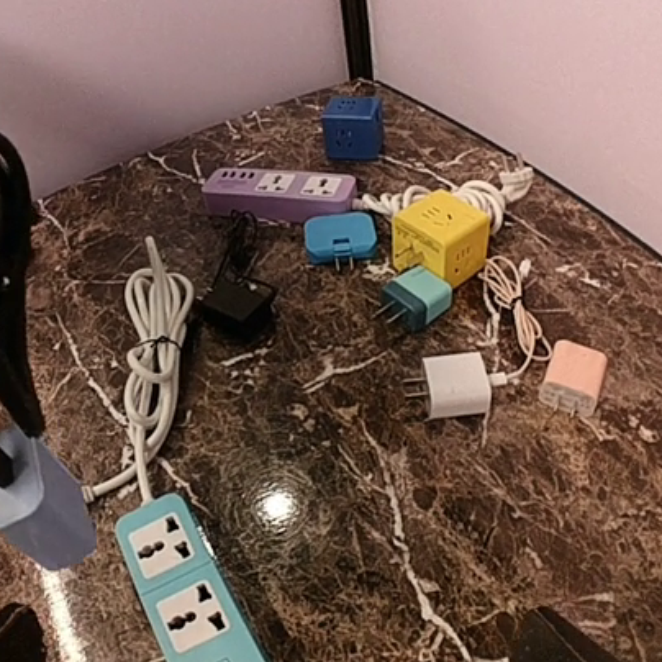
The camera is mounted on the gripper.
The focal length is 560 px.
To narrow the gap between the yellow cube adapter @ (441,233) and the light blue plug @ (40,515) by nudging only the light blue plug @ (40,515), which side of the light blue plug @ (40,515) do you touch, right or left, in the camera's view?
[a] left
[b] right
a
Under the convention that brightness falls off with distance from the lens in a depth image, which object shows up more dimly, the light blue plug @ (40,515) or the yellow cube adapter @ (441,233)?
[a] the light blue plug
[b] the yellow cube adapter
b
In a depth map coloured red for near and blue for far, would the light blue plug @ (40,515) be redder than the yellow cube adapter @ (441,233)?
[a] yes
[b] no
a
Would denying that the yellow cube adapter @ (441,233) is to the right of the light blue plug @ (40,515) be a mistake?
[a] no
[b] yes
b
